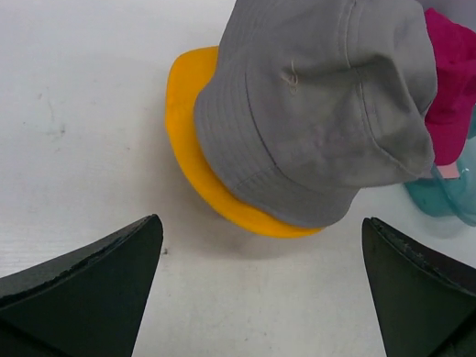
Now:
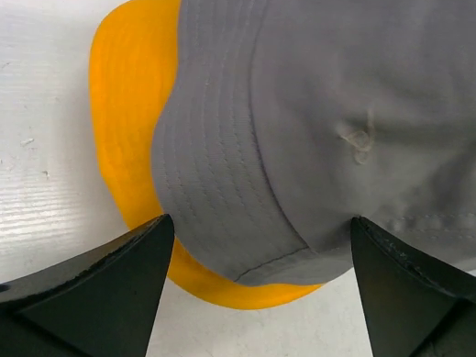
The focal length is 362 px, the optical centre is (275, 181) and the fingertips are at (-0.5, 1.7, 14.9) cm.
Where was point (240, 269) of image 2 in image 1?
[237, 181]
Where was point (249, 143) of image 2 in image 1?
[243, 93]
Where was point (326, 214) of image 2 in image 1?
[281, 132]
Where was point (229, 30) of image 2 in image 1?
[243, 47]
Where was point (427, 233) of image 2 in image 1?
[334, 143]
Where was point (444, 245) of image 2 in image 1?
[342, 148]
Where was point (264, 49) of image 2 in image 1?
[256, 50]
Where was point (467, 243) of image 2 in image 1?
[353, 143]
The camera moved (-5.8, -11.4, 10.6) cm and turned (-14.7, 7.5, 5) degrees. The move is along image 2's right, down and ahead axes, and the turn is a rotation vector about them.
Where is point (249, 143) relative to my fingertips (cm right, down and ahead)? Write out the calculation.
In image 1: (243, 93)
Lens distortion: small
Corrected for the turn = (243, 93) rotated by (14.7, -7.5, -5) degrees = (175, -12)
Shift in y = -12 - 143 = -155 px
Pixels from centre = -12 - 181 = -193 px
Depth = (focal length · move down - pixels from centre · move ahead) / shift = (362 · (-11.4) - (-193) · 10.6) / (-155) = (-4126.8 - (-2045.8)) / (-155) = -2081 / (-155) = 13.4 cm
Right of the camera = (x - centre x) · depth / focal length = (249 - 275) · 13.4 / 362 = -1.0 cm
Down from the camera = (y - centre y) · depth / focal length = (143 - 181) · 13.4 / 362 = -1.4 cm
Offset = (right, down, depth) - fingertips = (-1.0, -1.4, 13.4) - (-0.5, 1.7, 14.9) = (-0.5, -3.1, -1.5) cm
Between the fingers? no
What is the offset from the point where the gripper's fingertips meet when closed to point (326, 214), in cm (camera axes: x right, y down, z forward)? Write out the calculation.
In image 1: (281, 132)
Lens distortion: small
Corrected for the turn = (281, 132) rotated by (14.7, -7.5, -5) degrees = (223, 33)
Shift in y = 33 - 214 = -181 px
Pixels from centre = 33 - 181 = -148 px
Depth = (focal length · move down - pixels from centre · move ahead) / shift = (362 · (-11.4) - (-148) · 10.6) / (-181) = (-4126.8 - (-1568.8)) / (-181) = -2558 / (-181) = 14.1 cm
Right of the camera = (x - centre x) · depth / focal length = (326 - 275) · 14.1 / 362 = 2.0 cm
Down from the camera = (y - centre y) · depth / focal length = (214 - 181) · 14.1 / 362 = 1.3 cm
Offset = (right, down, depth) - fingertips = (2.0, 1.3, 14.1) - (-0.5, 1.7, 14.9) = (2.5, -0.4, -0.8) cm
Between the fingers? maybe
